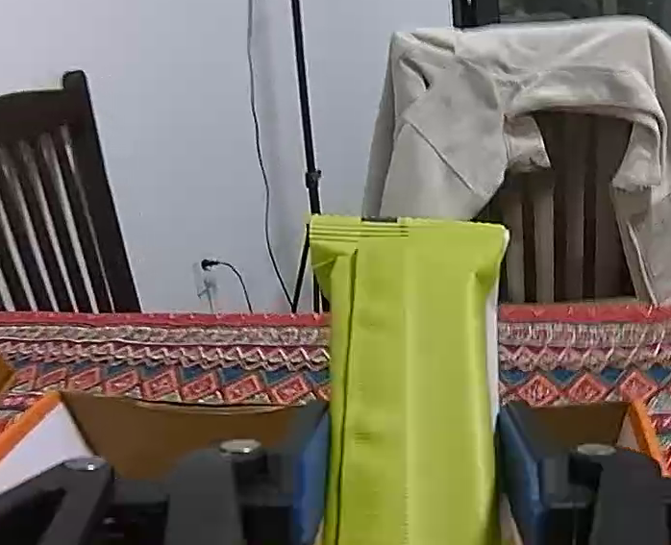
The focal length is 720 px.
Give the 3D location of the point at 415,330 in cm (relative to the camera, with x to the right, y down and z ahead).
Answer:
(1.5, 1.1, 13.3)

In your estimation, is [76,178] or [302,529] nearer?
[302,529]

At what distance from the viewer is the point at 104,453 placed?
0.412m

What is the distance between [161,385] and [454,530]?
18.52 inches

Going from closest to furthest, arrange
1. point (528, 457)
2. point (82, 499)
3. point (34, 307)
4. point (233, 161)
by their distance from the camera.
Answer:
point (82, 499) → point (528, 457) → point (34, 307) → point (233, 161)

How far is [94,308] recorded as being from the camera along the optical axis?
116.0 cm

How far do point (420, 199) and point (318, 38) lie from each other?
0.819 meters

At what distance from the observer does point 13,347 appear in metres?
0.644

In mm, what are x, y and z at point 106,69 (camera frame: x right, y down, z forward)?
(-431, -369, 1242)

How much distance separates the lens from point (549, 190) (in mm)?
1109

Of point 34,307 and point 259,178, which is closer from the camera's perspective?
point 34,307

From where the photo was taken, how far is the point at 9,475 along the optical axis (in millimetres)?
348

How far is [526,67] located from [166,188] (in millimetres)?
777

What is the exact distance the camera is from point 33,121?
1028 millimetres

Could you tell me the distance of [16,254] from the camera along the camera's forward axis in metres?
0.973

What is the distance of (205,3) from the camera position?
156.5cm

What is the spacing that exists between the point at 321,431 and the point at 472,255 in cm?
5.1

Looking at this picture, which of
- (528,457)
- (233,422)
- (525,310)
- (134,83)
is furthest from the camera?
(134,83)

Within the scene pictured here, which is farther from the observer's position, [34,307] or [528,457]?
[34,307]

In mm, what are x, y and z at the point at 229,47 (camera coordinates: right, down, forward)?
(-267, -543, 1673)

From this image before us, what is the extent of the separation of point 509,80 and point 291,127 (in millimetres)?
846

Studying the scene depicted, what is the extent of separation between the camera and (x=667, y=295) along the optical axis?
3.495 feet

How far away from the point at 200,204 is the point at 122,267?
38.4 cm
